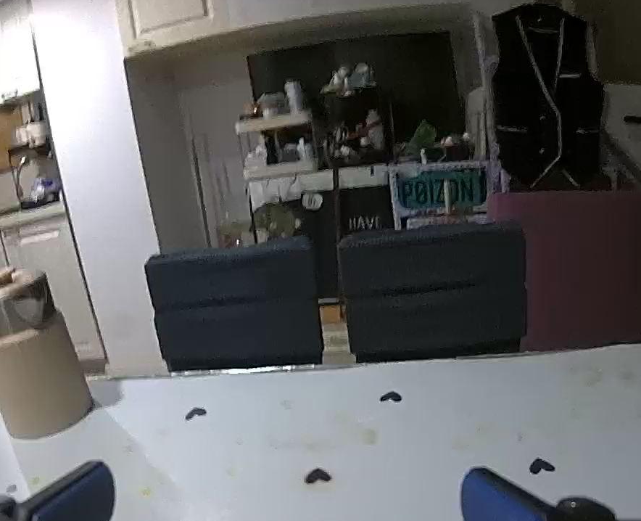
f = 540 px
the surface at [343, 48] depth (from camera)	2.34 m.
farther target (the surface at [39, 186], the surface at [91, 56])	The surface at [39, 186].
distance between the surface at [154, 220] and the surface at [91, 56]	0.80 m.
